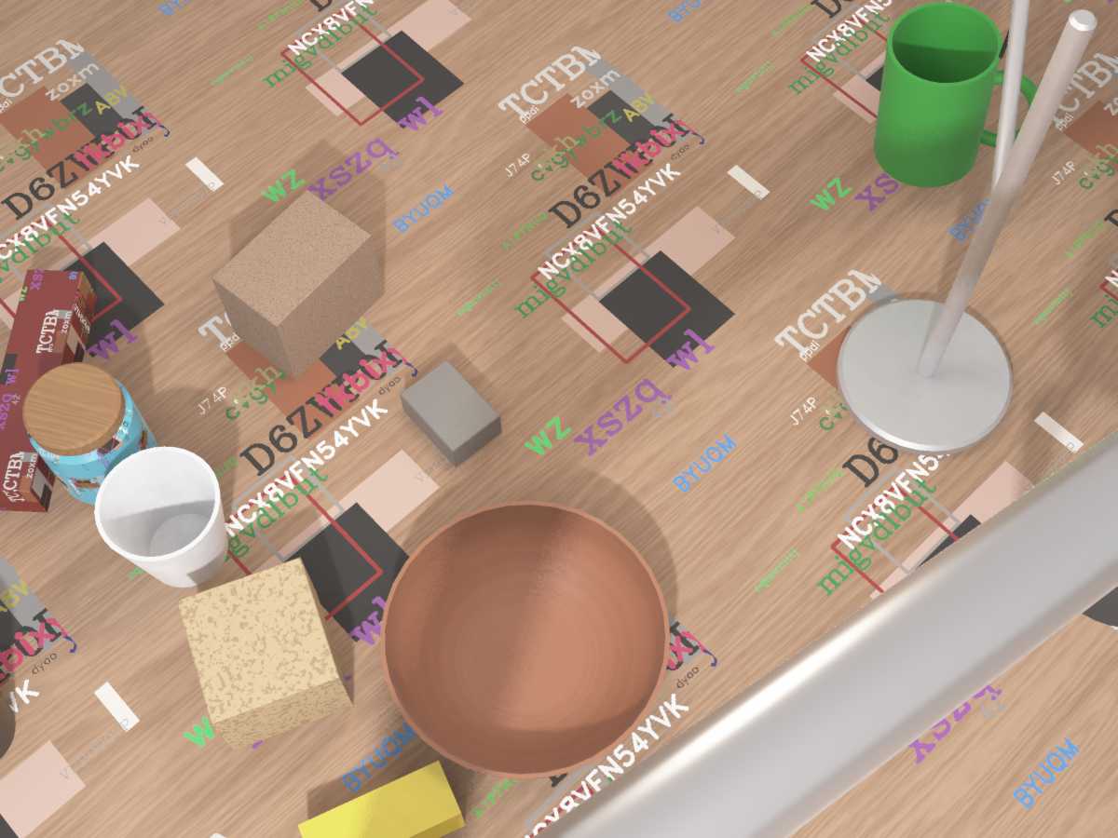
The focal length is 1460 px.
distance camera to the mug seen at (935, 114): 100.4 centimeters
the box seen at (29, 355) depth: 107.2 centimeters
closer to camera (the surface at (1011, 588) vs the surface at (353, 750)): the surface at (1011, 588)
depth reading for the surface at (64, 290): 109.6 centimeters
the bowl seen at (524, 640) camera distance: 100.5 centimeters
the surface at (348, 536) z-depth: 104.6 centimeters
